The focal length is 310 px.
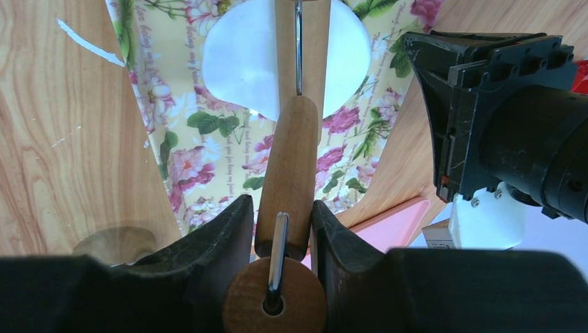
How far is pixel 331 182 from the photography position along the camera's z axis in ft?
1.148

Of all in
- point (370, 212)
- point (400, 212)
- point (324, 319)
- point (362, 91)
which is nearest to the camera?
point (324, 319)

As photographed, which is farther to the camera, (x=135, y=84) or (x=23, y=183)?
(x=23, y=183)

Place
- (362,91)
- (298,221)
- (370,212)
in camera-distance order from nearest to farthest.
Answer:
(298,221) < (362,91) < (370,212)

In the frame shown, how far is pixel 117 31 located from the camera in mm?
142

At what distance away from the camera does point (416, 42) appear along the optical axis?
9.07 inches

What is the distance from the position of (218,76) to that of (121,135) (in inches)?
2.90

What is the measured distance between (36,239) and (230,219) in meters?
0.203

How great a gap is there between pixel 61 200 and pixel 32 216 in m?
0.021

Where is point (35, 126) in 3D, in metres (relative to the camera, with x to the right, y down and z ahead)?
(-0.144, -0.023, 0.168)

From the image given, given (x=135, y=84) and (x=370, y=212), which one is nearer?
(x=135, y=84)

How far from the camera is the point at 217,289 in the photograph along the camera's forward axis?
0.083m

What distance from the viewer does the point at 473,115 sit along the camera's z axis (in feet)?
0.552

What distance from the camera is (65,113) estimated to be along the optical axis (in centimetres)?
17.1

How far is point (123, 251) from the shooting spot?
0.246m

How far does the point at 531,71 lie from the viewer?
0.170m

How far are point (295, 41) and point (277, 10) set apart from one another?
0.79 inches

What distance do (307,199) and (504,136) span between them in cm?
11.6

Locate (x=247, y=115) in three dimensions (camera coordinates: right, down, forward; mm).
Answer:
(-35, -38, 228)

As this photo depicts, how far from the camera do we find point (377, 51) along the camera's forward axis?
9.53 inches

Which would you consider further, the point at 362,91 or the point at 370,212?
the point at 370,212

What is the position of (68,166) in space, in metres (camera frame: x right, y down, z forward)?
(-0.145, 0.000, 0.194)

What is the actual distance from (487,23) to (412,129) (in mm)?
123
